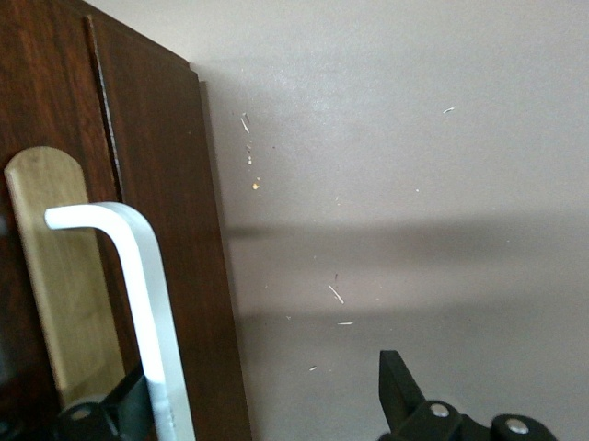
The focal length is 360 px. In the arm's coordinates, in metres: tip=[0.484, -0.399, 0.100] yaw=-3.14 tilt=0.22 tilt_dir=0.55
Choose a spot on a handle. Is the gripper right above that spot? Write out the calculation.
Handle: pixel (139, 304)
Going straight down, the gripper lands at: (310, 278)
Error right in the picture ≈ -0.033 m
Error up in the picture ≈ 0.045 m, ignoring height (the point only appears below the landing spot because of the viewpoint)
Picture right, in the arm's axes = (cos(yaw), sin(yaw)) = (cos(-3.14), sin(-3.14)) = (-1.000, -0.002)
Picture up, in the arm's axes = (-sin(yaw), cos(yaw)) = (0.002, -1.000)
Move = error right · picture right + error up · picture up = -0.033 · (-1.000, -0.002) + 0.045 · (0.002, -1.000) = (0.033, -0.045) m
New position = tip + move = (0.484, -0.399) + (0.033, -0.045) = (0.517, -0.444) m
Length of the move = √(0.033² + (-0.045)²) = 0.056 m
Lined up (within 0.02 m)? 0.056 ≥ 0.02, so no
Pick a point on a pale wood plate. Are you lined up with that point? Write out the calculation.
Pale wood plate: pixel (60, 277)
Going straight down, the gripper lands at: (310, 278)
Error right in the picture ≈ -0.064 m
Error up in the picture ≈ 0.052 m
Picture right, in the arm's axes = (cos(yaw), sin(yaw)) = (cos(-3.14), sin(-3.14)) = (-1.000, -0.002)
Picture up, in the arm's axes = (-sin(yaw), cos(yaw)) = (0.002, -1.000)
Move = error right · picture right + error up · picture up = -0.064 · (-1.000, -0.002) + 0.052 · (0.002, -1.000) = (0.064, -0.052) m
New position = tip + move = (0.484, -0.399) + (0.064, -0.052) = (0.548, -0.451) m
Length of the move = √(0.064² + (-0.052)²) = 0.082 m
Lined up (within 0.02 m)? 0.082 ≥ 0.02, so no
